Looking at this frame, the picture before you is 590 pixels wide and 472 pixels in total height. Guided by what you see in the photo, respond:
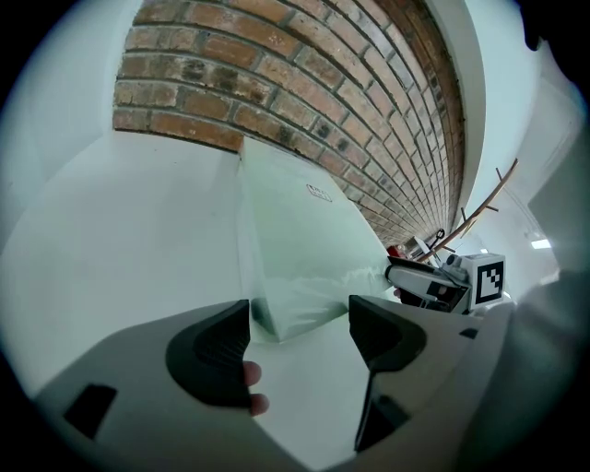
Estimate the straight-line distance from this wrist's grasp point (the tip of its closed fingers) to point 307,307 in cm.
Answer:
2.3

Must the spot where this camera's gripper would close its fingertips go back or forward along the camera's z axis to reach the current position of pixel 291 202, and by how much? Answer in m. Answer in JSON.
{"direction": "forward", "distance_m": 0.022}

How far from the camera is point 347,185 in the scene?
0.48m

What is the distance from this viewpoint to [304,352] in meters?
0.13

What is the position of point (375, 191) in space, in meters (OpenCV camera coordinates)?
(0.349, -0.179, 0.548)

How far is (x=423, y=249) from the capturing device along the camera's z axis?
1.23 m

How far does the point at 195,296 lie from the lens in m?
0.11

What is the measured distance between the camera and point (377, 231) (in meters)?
0.88

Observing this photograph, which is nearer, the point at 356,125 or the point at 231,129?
the point at 231,129

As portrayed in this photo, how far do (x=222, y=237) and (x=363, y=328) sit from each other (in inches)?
6.74

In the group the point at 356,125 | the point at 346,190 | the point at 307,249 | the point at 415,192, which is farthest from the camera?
the point at 415,192

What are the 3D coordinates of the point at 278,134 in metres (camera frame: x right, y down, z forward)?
(-0.039, -0.233, 0.290)

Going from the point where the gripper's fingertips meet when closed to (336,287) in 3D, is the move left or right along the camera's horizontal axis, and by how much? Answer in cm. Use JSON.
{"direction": "right", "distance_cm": 2.5}

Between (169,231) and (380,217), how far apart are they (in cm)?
87.9

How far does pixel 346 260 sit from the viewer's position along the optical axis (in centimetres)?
12.3

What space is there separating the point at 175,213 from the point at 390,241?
1.42 m

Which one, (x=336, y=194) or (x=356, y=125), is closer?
(x=336, y=194)

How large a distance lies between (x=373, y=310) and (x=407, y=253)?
5.893 feet

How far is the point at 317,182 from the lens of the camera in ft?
0.60

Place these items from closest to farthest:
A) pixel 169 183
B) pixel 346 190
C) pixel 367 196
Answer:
pixel 169 183
pixel 346 190
pixel 367 196

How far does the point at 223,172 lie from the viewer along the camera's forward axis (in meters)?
0.23

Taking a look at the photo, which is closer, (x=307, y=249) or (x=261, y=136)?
(x=307, y=249)

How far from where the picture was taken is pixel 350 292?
0.11 meters

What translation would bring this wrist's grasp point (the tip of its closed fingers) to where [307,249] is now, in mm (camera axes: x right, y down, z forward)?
(2, -40, 3)

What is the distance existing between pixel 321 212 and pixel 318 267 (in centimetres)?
6.2

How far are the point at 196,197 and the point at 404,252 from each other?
1.76m

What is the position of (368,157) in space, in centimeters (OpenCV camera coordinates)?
(24.2, -25.1, 40.3)
